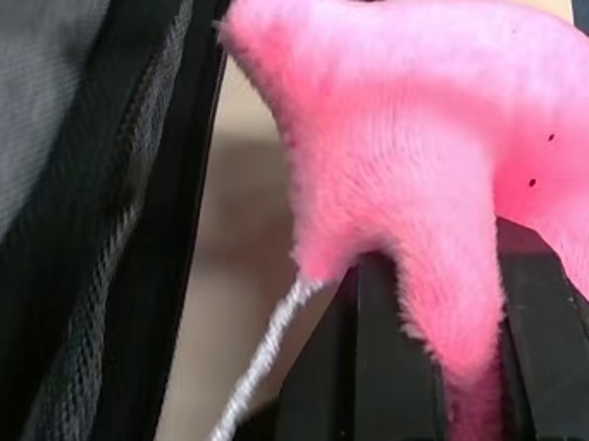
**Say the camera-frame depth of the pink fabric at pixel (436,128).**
Around 3.2 inches

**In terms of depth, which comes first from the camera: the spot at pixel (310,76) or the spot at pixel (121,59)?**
The spot at pixel (310,76)

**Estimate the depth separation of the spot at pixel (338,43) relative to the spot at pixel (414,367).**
Around 0.9 inches

